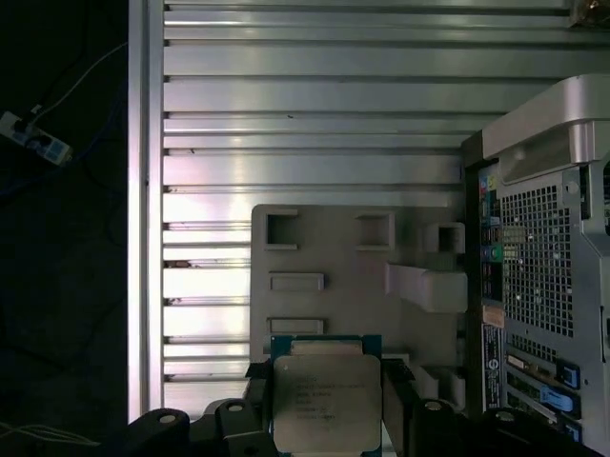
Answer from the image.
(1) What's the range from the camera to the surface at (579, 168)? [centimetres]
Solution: The camera is 25.6cm from the surface at (579, 168).
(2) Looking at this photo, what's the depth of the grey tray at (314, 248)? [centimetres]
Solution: That's 39.4cm.
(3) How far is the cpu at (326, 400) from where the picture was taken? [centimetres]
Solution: That's 14.3cm.
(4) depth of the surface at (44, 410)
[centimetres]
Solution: Roughly 118.5cm.
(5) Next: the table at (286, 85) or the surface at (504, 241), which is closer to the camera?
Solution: It's the surface at (504, 241).
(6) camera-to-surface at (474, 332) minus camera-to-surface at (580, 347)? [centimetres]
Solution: Around 13.5cm, I think.
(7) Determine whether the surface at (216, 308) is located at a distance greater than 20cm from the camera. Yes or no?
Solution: yes
